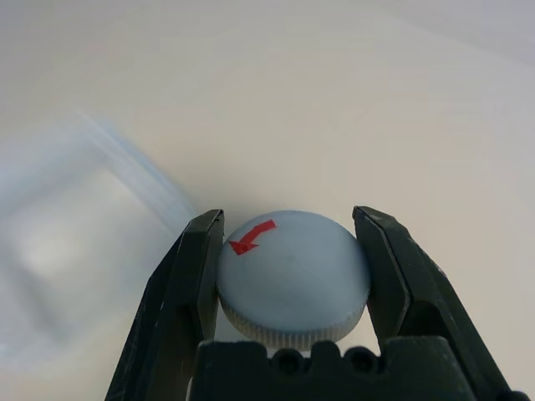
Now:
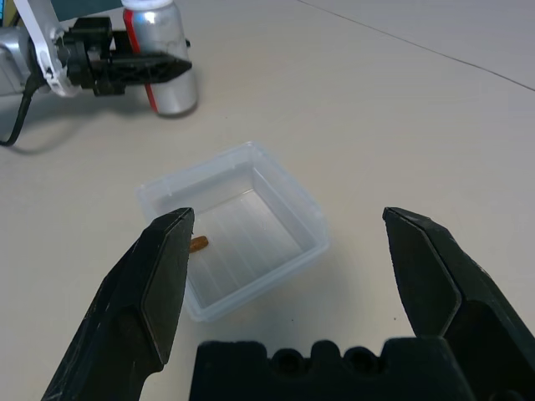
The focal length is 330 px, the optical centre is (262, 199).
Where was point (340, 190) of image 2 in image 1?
[215, 149]
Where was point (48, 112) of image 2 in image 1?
out of view
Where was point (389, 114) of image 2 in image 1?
[266, 53]
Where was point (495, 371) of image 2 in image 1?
on the gripper
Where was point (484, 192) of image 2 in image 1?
[369, 125]
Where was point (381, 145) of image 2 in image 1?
[259, 90]
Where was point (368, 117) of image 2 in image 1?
[243, 59]
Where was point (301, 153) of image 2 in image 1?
[167, 113]
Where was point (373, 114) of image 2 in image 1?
[248, 55]
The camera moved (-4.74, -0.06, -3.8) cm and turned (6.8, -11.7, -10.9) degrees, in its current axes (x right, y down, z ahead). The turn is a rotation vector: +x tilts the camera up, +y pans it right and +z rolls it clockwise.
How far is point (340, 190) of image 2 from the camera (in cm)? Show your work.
In image 1: (215, 149)
Lens distortion: small
With the camera's turn undone = (215, 149) rotated by (-6.8, 11.7, 10.9) degrees = (289, 187)
Shift in x = 289 − 340 = -51 px
Pixels from centre = 289 − 262 = 27 px
Depth = (focal length × move right − pixels from centre × move ahead) / shift = (330 × (-4.74) − 27 × (-3.8)) / (-51) = (-1564.2 − (-102.6)) / (-51) = -1461.6 / (-51) = 28.7 cm
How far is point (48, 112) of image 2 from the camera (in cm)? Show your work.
In image 1: out of view, so can't triangulate
Depth ≈ 42.4 cm
